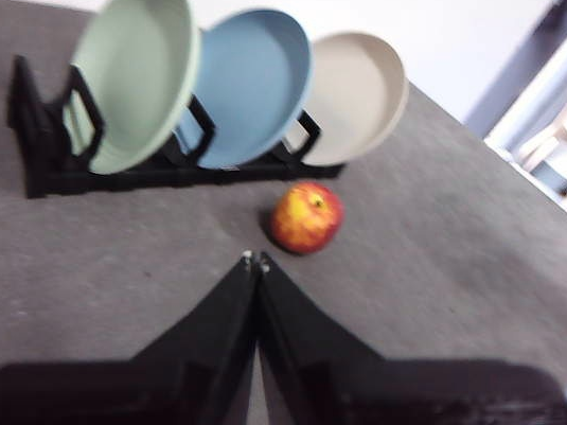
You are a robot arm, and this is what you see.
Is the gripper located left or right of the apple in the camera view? Left.
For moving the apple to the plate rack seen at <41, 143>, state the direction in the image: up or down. Up.
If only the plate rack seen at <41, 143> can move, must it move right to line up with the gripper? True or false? True.
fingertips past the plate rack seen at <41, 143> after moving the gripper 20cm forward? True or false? False.
